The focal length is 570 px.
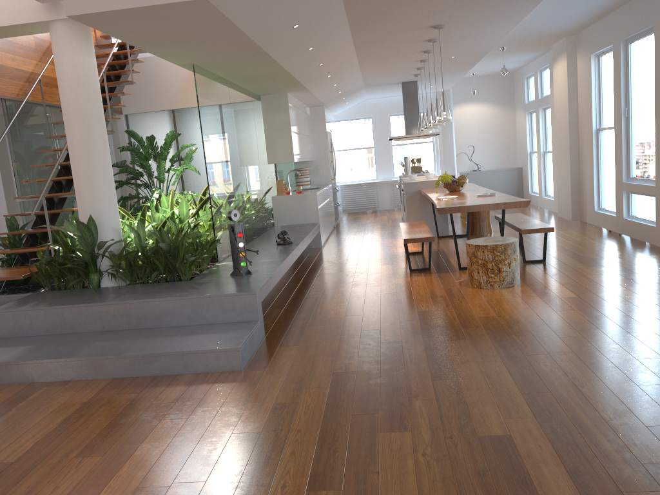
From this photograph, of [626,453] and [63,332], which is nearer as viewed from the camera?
[626,453]

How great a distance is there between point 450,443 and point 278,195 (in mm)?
6415

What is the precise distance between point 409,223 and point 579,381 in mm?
4321

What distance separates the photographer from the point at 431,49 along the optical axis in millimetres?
7308

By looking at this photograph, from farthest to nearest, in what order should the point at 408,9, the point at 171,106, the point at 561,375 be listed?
the point at 171,106 → the point at 408,9 → the point at 561,375

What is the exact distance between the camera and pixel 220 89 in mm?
6146

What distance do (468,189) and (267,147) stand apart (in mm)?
2909

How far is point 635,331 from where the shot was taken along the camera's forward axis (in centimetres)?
365

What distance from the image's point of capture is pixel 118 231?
16.4 ft

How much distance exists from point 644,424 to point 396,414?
1.09 m

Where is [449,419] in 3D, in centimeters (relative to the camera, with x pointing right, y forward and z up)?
(56, 270, -81)

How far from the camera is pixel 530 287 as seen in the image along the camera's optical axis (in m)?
5.01

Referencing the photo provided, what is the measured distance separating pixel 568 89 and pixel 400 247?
138 inches

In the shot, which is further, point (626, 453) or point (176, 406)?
point (176, 406)

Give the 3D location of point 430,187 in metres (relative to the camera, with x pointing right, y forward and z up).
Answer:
(1.47, 8.40, 0.89)

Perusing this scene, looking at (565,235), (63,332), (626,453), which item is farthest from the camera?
(565,235)

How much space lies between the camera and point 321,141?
1069cm

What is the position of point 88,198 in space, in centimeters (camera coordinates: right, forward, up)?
(-203, 481, 41)

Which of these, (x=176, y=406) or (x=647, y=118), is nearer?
(x=176, y=406)

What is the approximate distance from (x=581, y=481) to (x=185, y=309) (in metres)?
2.93

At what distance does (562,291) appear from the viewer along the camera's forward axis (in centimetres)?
476

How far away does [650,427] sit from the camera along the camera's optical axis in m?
2.46

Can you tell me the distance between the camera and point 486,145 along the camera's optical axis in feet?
40.8
